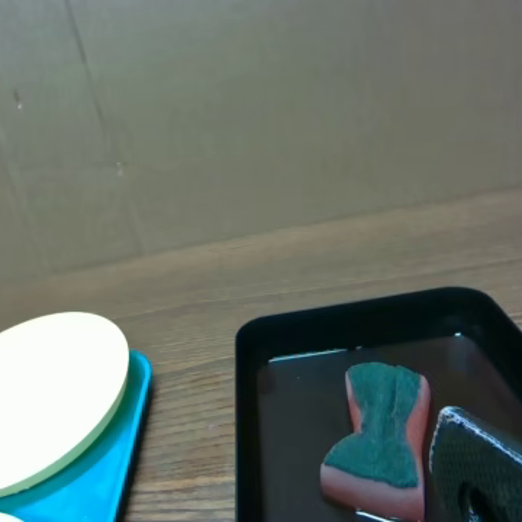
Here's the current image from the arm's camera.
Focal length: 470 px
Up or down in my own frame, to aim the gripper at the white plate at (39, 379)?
down
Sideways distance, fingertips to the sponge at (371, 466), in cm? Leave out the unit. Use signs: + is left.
-8.8
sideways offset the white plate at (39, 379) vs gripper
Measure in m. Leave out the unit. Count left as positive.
0.149
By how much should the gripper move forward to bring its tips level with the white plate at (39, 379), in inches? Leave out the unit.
10.4
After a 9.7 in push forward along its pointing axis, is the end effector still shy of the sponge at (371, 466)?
nope
